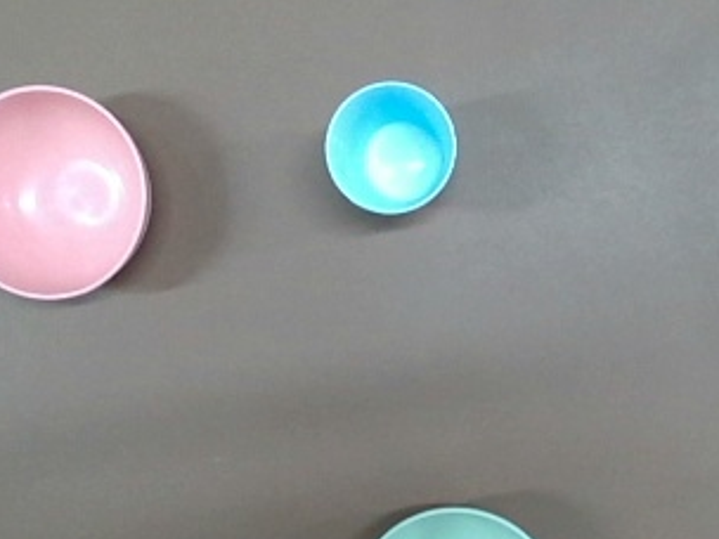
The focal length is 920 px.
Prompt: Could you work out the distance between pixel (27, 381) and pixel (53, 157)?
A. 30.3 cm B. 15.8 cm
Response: B. 15.8 cm

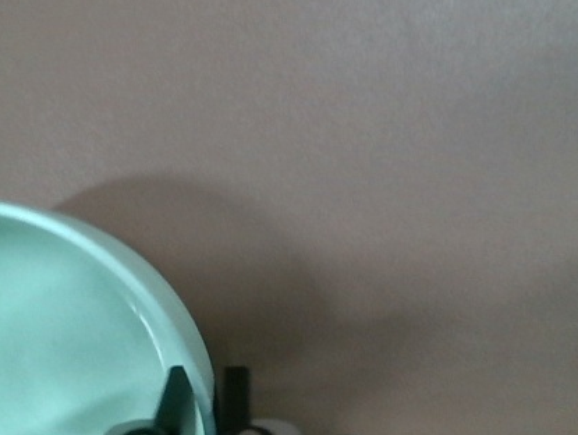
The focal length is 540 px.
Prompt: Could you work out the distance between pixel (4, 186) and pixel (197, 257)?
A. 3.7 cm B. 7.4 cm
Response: B. 7.4 cm

